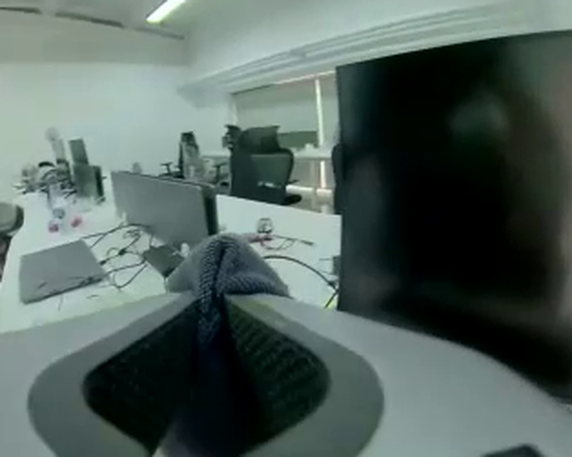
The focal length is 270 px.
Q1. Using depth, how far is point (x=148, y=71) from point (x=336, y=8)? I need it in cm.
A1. 294.8

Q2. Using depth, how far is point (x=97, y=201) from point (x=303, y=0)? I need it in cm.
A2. 307.9

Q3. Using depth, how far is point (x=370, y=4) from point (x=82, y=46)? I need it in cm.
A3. 380.5

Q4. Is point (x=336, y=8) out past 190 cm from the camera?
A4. yes

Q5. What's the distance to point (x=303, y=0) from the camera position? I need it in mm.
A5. 2534

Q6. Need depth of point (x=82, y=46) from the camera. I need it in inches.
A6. 100.7

